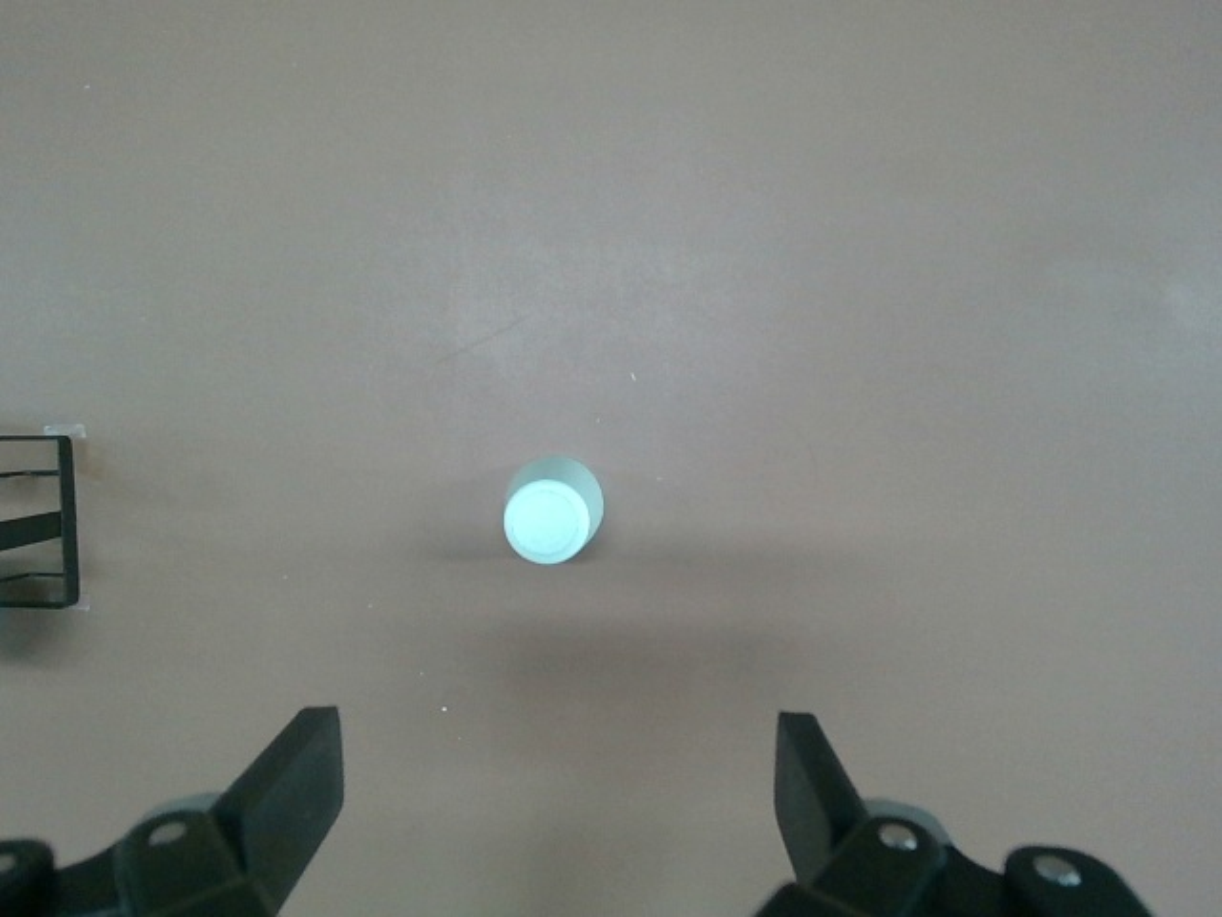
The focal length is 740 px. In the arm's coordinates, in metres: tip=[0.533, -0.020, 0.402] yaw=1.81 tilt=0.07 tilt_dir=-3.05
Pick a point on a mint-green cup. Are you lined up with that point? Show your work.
Mint-green cup: pixel (550, 518)
Spot straight below the gripper: (590, 526)
Error right in the picture ≈ -0.026 m
Error up in the picture ≈ 0.007 m
Picture right, in the arm's axes = (cos(yaw), sin(yaw)) = (cos(1.81), sin(1.81)) = (-0.237, 0.972)
Picture up, in the arm's axes = (-sin(yaw), cos(yaw)) = (-0.972, -0.237)
Move = error right × picture right + error up × picture up = -0.026 × (-0.237, 0.972) + 0.007 × (-0.972, -0.237) = (-0.001, -0.027) m
Goal = tip + move = (0.533, -0.020) + (-0.001, -0.027) = (0.532, -0.047) m
Distance to move = √((-0.001)² + (-0.027)²) = 0.027 m
Lined up (within 0.02 m)? 0.027 ≥ 0.02, so no
